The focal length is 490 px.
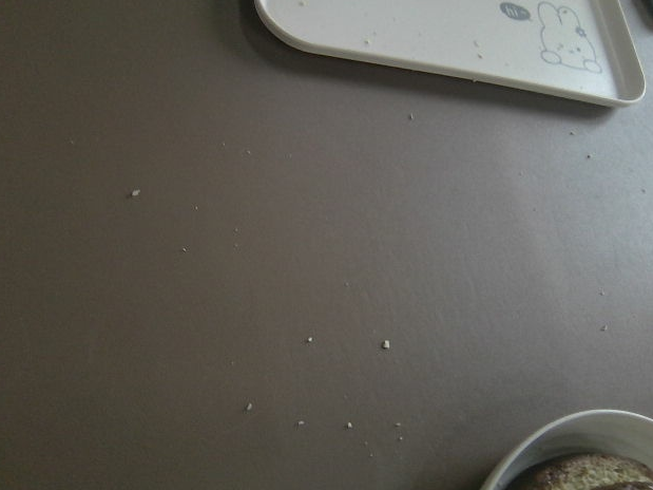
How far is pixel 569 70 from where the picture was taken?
0.369 meters

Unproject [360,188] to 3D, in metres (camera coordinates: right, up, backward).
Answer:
(0.019, 0.032, -0.275)

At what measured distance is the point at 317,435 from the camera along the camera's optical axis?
22.3 cm

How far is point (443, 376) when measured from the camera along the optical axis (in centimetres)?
25.3

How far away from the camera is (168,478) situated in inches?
7.78

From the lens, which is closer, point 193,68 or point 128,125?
point 128,125

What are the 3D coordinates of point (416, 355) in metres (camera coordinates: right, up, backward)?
(0.046, -0.057, -0.253)

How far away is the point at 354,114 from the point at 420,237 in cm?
8.2

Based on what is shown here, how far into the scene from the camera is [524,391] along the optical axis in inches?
10.50

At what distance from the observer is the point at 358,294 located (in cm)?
25.3

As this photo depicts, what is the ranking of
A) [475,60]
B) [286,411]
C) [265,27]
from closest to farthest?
[286,411] → [265,27] → [475,60]

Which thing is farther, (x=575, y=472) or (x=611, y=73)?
(x=611, y=73)

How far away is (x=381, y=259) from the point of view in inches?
10.41

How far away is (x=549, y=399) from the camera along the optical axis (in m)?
0.270

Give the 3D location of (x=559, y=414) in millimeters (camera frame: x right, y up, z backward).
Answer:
(128, -93, -269)

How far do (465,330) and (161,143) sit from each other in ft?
0.612

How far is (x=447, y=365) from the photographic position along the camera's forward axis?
256 mm

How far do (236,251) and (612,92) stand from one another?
1.058 ft

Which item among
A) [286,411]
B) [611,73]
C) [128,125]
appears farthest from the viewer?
[611,73]

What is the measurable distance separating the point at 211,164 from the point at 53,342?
10.9cm

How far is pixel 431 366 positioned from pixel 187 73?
0.660ft

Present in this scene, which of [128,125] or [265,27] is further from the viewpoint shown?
[265,27]

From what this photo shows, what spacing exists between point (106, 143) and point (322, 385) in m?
0.155
